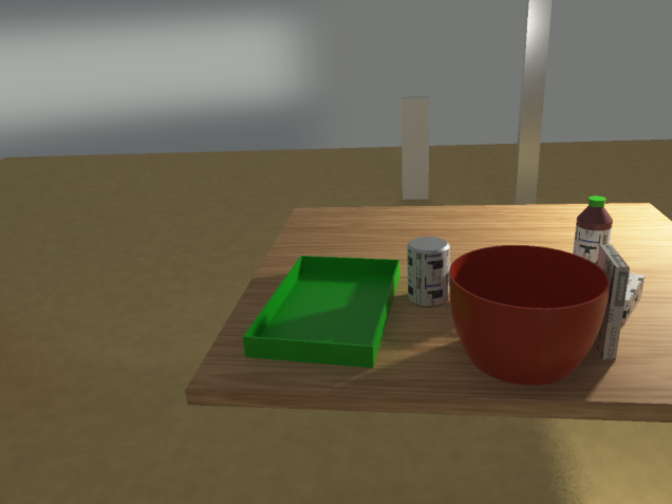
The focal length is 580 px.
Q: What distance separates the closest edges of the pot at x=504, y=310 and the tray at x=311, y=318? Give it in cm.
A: Approximately 11.5 cm
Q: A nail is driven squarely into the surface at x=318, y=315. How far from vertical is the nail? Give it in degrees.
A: Approximately 0°
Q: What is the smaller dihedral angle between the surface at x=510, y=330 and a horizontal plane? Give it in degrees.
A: Approximately 86°
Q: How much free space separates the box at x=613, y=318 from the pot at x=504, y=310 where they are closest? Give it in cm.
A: Approximately 0.8 cm
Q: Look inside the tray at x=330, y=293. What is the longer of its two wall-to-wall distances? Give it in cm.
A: Approximately 31.8 cm
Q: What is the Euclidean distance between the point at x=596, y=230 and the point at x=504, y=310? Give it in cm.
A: Approximately 47.6 cm
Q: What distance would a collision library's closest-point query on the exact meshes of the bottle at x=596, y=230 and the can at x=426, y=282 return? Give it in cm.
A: Approximately 29.6 cm
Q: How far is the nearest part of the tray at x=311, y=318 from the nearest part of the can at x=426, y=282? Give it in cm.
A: Approximately 2.5 cm
